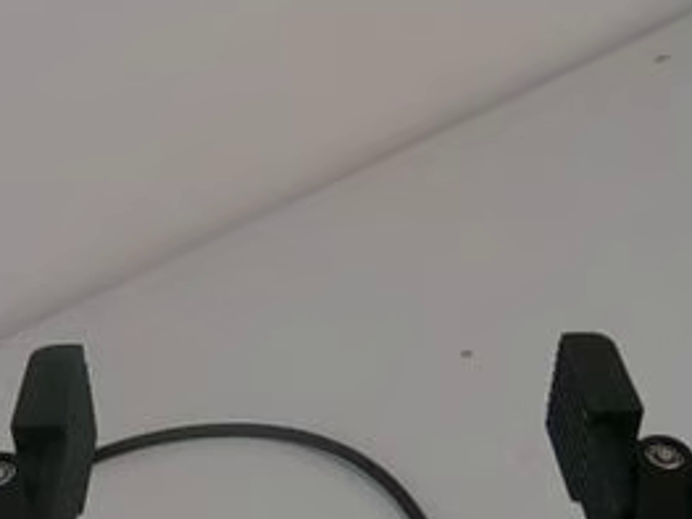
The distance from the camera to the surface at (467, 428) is 15.9 inches.
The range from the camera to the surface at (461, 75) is 22.7 inches.
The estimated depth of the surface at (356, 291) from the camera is 19.0 inches.
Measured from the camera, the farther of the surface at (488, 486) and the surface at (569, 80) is the surface at (569, 80).
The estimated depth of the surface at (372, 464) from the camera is 15.5 inches.
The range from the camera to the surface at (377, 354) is 17.5 inches.
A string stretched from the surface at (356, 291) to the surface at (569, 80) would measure 8.6 inches.
